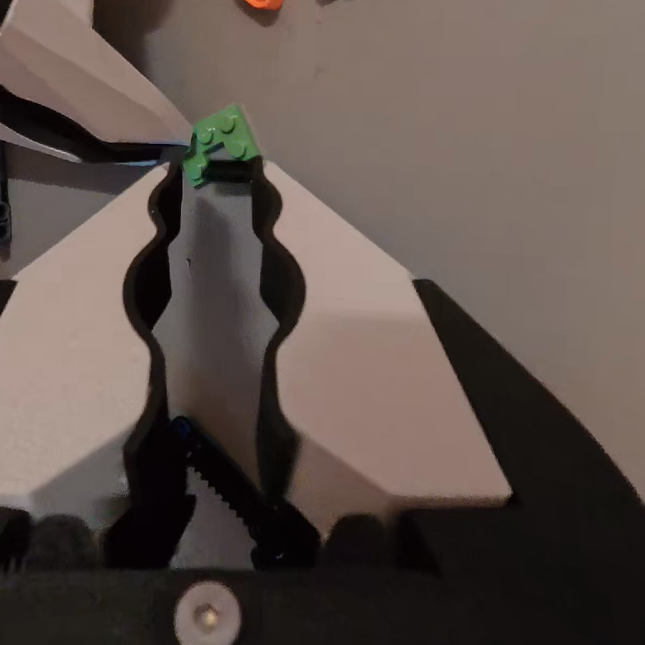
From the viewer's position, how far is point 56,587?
5.3 cm

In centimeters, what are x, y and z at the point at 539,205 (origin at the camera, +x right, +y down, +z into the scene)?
(4.8, -2.8, 14.1)

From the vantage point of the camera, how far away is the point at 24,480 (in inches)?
2.48

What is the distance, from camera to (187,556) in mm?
225

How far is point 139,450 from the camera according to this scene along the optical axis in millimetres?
70

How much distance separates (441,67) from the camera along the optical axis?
13.6 cm

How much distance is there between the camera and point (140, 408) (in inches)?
2.85

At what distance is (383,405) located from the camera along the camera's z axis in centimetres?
7.9

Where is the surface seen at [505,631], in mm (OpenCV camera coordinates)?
(14, 25, 58)

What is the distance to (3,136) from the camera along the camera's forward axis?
0.464 ft

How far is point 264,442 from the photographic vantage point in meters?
0.088

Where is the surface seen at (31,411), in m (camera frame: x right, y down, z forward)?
(-0.037, 0.011, 0.069)
